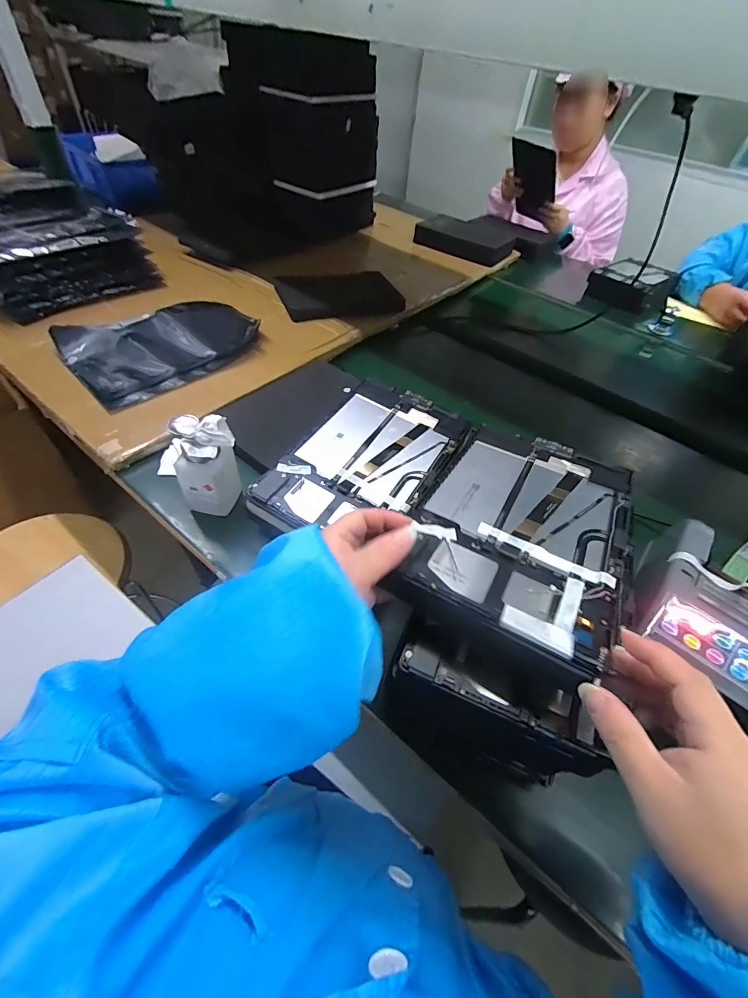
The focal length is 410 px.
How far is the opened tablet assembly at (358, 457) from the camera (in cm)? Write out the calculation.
Edges: (246, 506), (470, 430)
Actual size ≈ 26.3 cm
Size in the image = √((470 − 246)² + (506 − 430)²) = 237 px
Depth = focal length × actual size / size in the image = 410 × 26.3 / 237 = 45.5 cm
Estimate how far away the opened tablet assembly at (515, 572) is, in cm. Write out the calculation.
Edges: (415, 510), (626, 595)
Actual size ≈ 18.0 cm
Size in the image = √((626 − 415)² + (595 − 510)²) = 227 px
Depth = focal length × actual size / size in the image = 410 × 18.0 / 227 = 32.5 cm
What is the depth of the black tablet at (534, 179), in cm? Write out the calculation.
Edges: (533, 143), (533, 220)
Actual size ≈ 23.3 cm
Size in the image = 220 − 143 = 77 px
Depth = focal length × actual size / size in the image = 410 × 23.3 / 77 = 124.1 cm
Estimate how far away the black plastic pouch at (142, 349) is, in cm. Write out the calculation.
Edges: (59, 358), (258, 323)
Actual size ≈ 34.5 cm
Size in the image = √((258 − 59)² + (358 − 323)²) = 202 px
Depth = focal length × actual size / size in the image = 410 × 34.5 / 202 = 70.0 cm
